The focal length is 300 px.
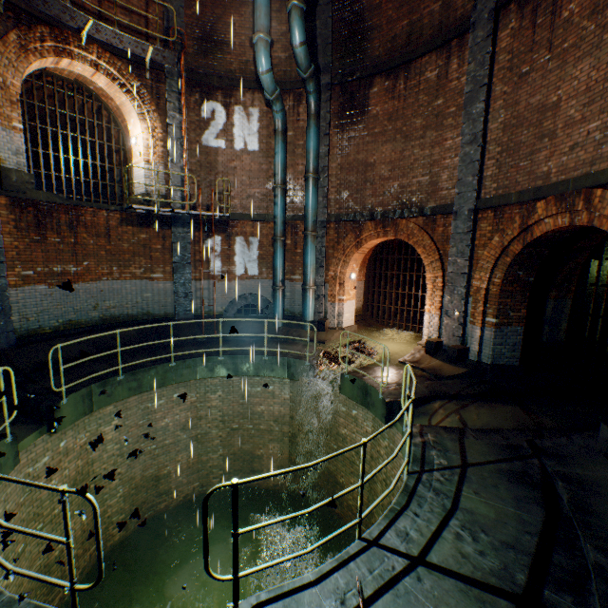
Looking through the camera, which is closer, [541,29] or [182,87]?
[541,29]

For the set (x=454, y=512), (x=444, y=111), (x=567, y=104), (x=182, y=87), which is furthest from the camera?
(x=182, y=87)

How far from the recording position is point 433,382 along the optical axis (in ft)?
26.7

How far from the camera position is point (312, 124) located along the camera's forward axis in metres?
11.4

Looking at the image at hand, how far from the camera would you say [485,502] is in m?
4.09

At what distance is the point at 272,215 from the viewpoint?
12523 millimetres

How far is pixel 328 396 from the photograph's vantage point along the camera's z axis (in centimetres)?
962

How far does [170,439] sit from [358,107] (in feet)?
43.5

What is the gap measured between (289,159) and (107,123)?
27.1 feet

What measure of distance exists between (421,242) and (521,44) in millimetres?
5267

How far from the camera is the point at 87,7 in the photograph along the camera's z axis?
9.38 m

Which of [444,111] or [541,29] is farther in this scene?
[444,111]

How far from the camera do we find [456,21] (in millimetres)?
8859

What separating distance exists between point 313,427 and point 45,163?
19455 mm

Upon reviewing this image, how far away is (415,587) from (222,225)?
12084 millimetres

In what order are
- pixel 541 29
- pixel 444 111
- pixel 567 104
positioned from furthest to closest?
1. pixel 444 111
2. pixel 541 29
3. pixel 567 104

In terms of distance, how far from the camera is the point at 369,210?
11461 millimetres

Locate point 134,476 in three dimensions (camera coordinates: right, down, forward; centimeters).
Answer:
(-502, 511, 901)

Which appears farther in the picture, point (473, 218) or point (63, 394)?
point (473, 218)

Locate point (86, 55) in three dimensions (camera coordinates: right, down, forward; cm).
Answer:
(-681, -779, 953)

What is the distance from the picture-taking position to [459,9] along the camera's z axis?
8.75 m

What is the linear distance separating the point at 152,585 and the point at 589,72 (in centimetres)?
1782

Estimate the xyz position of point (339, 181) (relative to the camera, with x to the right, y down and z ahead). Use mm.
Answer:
(1392, -4769, 11875)
